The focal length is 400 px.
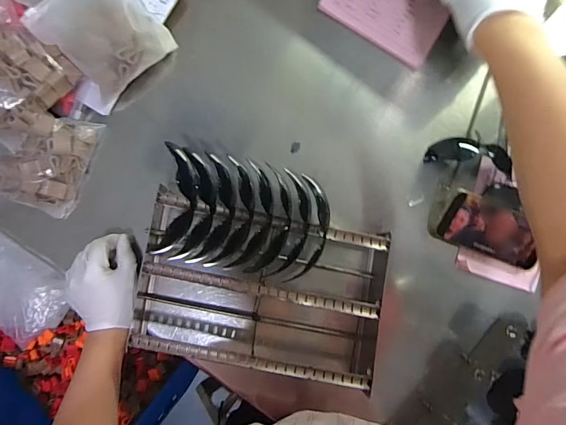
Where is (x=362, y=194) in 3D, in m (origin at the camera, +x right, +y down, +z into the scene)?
(0.159, -0.036, 0.797)

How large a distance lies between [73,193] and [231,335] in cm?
28.7

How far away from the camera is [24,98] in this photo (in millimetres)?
486

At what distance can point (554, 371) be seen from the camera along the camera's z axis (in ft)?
0.880

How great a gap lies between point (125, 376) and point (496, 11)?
78.6 cm

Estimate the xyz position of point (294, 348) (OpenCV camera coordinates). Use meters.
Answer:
(0.015, 0.187, 0.551)

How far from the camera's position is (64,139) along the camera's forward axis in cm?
51.8

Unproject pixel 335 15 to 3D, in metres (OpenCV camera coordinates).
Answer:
(0.078, -0.291, 0.591)

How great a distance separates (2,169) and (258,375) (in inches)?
17.60

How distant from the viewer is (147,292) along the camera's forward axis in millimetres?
536

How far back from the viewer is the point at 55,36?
1.615 ft

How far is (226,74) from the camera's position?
0.592 m

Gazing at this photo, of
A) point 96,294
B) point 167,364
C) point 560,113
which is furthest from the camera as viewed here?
point 167,364

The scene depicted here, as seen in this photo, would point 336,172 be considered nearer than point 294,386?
No

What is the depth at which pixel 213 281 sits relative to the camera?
19.70 inches

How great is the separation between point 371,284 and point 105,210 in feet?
1.286

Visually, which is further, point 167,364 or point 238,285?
point 167,364

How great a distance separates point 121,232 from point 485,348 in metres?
0.523

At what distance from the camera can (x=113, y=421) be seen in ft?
1.590

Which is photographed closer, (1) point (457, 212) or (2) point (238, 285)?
(2) point (238, 285)

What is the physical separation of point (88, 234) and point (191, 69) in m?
0.276

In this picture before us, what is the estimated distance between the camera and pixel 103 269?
0.487 meters

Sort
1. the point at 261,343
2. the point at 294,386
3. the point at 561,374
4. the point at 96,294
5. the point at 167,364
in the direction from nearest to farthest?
1. the point at 561,374
2. the point at 96,294
3. the point at 261,343
4. the point at 294,386
5. the point at 167,364
